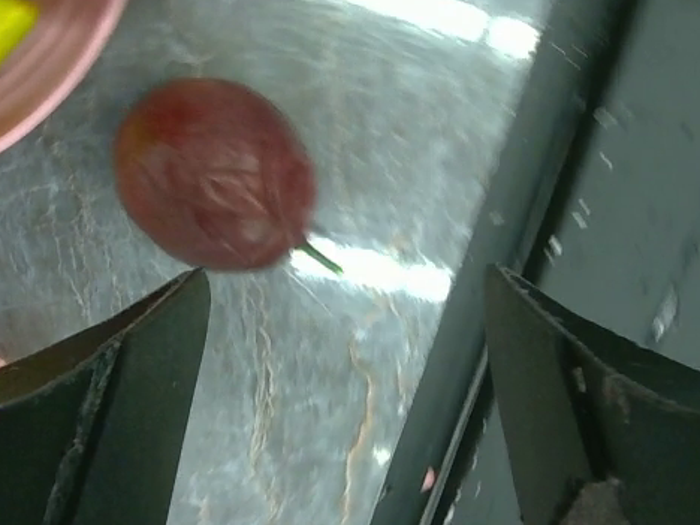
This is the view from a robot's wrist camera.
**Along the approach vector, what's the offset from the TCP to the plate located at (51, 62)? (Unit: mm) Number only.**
63

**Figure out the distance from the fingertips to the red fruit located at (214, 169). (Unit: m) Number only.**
0.047

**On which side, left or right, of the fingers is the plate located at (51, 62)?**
left

